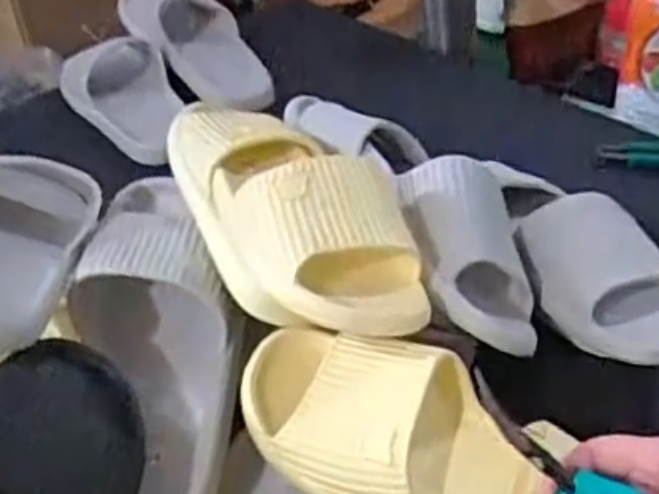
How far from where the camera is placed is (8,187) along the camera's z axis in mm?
750

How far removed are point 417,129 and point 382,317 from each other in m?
0.864

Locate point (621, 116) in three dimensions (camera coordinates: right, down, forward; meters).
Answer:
(0.334, -0.149, 1.034)

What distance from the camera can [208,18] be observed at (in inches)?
44.20

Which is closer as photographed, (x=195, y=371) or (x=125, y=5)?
(x=195, y=371)

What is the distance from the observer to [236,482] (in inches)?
25.83

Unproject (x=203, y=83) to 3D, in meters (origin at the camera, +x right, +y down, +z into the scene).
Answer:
(-0.147, -0.191, 1.072)

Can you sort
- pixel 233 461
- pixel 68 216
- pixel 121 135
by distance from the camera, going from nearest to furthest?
1. pixel 233 461
2. pixel 68 216
3. pixel 121 135

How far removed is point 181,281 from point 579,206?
0.990 feet

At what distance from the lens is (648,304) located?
0.666 metres

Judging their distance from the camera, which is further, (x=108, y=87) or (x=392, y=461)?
(x=108, y=87)

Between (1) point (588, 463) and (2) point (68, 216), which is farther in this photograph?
(2) point (68, 216)

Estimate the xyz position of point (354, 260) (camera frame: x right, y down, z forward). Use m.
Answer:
(0.015, 0.008, 0.573)

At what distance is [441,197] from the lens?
64.0 cm

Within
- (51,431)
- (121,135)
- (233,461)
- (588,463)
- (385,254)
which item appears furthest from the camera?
(121,135)

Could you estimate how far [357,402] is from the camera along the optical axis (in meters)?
0.549

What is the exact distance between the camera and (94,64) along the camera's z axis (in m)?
1.090

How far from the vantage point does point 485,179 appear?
0.679 metres

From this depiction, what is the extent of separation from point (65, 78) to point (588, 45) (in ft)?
2.188

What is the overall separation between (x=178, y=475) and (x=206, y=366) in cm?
7.5

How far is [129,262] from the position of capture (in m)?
0.630

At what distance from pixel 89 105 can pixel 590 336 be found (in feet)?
2.084
